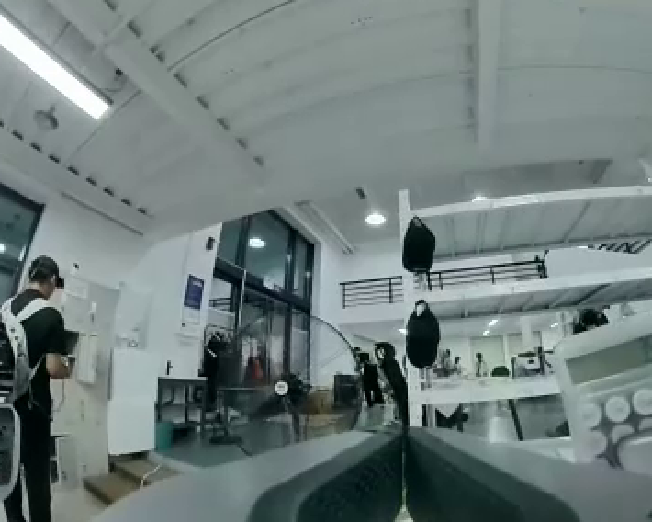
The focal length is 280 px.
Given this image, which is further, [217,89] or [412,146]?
[412,146]

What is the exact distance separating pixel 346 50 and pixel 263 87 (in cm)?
61.6

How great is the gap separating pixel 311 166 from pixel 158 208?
200.2 centimetres

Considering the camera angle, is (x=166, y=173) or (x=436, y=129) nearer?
(x=436, y=129)

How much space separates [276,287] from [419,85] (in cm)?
523.6

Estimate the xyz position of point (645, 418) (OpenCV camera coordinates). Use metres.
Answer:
(0.190, 0.094, 0.079)

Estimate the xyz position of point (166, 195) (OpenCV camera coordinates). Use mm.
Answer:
(-1770, -730, 3028)

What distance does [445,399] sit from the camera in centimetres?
90.8

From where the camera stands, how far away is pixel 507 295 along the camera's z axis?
961mm

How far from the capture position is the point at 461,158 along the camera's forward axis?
6.359ft

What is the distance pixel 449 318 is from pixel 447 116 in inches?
59.33

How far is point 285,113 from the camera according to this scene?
6.704 feet

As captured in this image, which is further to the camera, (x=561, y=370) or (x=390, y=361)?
(x=390, y=361)

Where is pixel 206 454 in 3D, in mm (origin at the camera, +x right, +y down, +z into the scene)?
(-1361, 1941, 2511)

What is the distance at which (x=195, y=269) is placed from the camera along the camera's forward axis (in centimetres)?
412.1

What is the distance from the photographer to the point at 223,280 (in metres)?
5.076

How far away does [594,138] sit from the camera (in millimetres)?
1480

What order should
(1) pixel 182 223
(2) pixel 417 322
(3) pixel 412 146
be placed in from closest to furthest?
(2) pixel 417 322 → (3) pixel 412 146 → (1) pixel 182 223

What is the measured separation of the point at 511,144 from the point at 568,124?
1.781ft

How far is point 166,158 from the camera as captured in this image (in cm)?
250.6

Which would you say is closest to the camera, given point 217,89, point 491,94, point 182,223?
point 491,94

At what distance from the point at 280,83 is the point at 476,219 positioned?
5.124 ft

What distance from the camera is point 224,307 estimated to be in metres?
4.983
